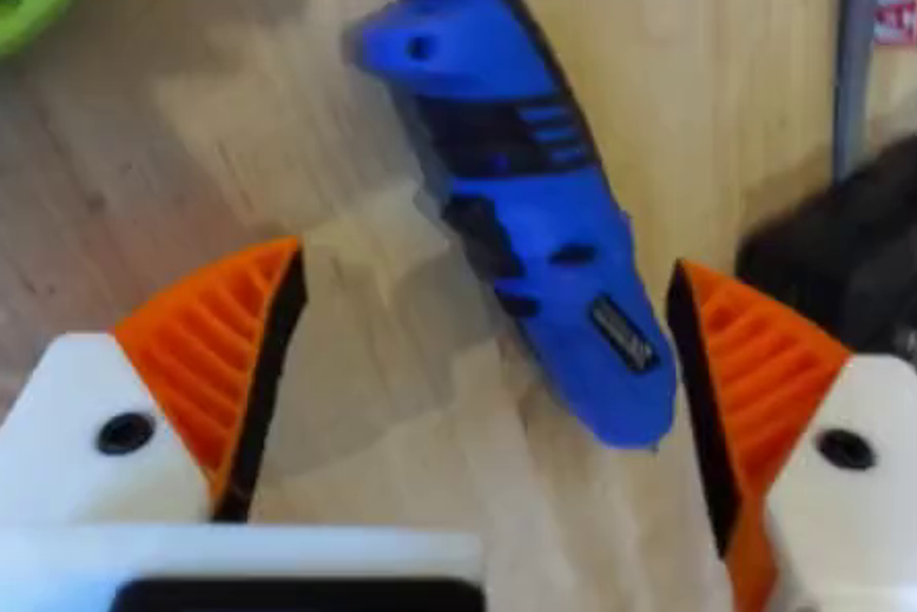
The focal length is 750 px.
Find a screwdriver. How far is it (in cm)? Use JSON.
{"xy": [522, 198], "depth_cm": 21.4}
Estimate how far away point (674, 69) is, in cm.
28.8
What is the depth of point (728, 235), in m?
0.35
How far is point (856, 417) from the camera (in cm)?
15.3
